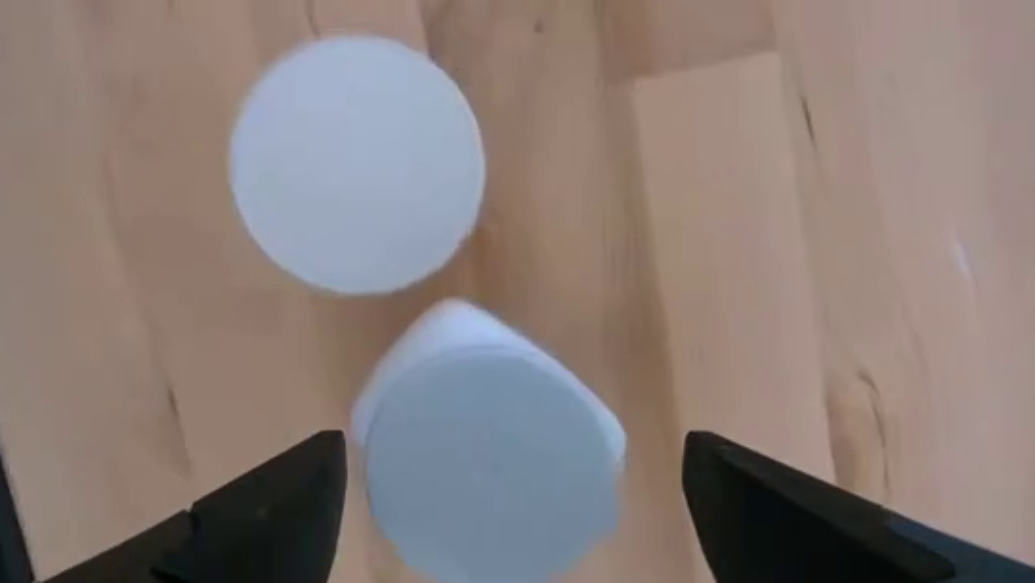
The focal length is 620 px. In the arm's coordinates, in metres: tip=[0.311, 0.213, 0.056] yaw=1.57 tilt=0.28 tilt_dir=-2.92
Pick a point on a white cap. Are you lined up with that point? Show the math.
White cap: pixel (356, 140)
Going straight down, the gripper lands at: (524, 452)
Gap right in the picture ≈ -0.029 m
Gap up in the picture ≈ 0.054 m
Picture right, in the arm's axes = (cos(yaw), sin(yaw)) = (cos(1.57), sin(1.57)) = (0.001, 1.000)
Picture up, in the arm's axes = (-sin(yaw), cos(yaw)) = (-1.000, 0.001)
Move = gap right · picture right + gap up · picture up = -0.029 · (0.001, 1.000) + 0.054 · (-1.000, 0.001) = (-0.054, -0.029) m
New position = tip + move = (0.311, 0.213) + (-0.054, -0.029) = (0.257, 0.184) m
Length of the move = √((-0.054)² + (-0.029)²) = 0.061 m
Lined up (within 0.02 m)? 0.061 ≥ 0.02, so no
